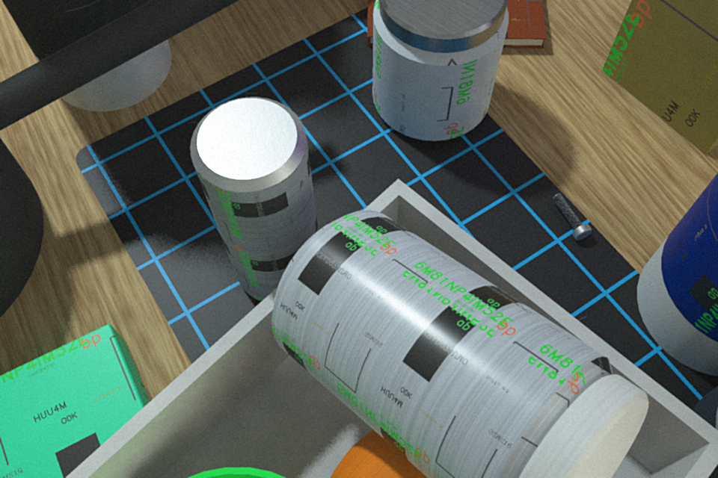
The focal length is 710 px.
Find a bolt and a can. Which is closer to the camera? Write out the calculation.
Bolt: at (572, 219), depth ≈ 44.4 cm
Can: at (256, 187), depth ≈ 31.2 cm
Depths: 31.2 < 44.4
Closer: can
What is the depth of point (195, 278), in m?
0.436
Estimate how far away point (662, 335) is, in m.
0.405
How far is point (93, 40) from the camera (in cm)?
38.8
